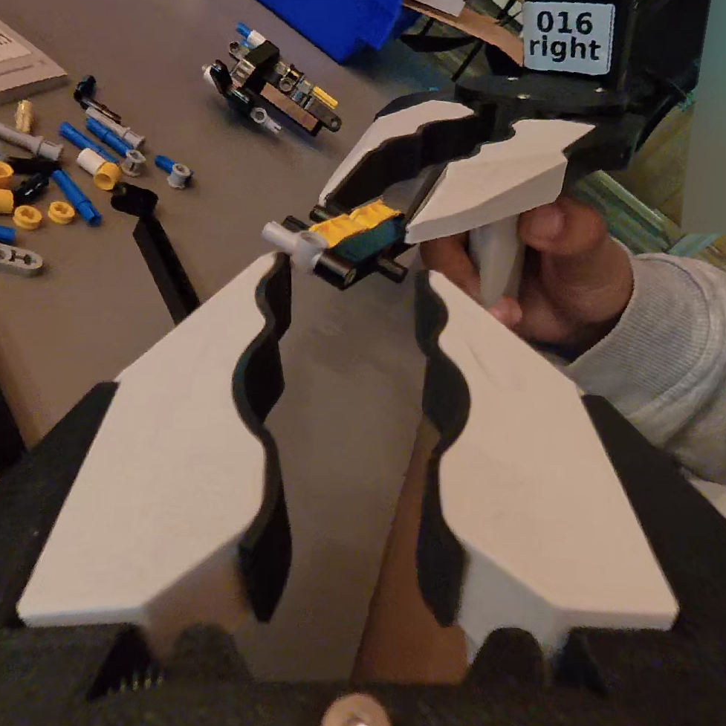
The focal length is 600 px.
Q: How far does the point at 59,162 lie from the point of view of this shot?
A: 205 mm
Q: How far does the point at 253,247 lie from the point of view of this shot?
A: 247 mm
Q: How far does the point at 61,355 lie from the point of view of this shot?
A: 168 mm
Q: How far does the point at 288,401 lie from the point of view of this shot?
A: 205 mm
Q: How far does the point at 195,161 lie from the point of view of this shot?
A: 261 mm
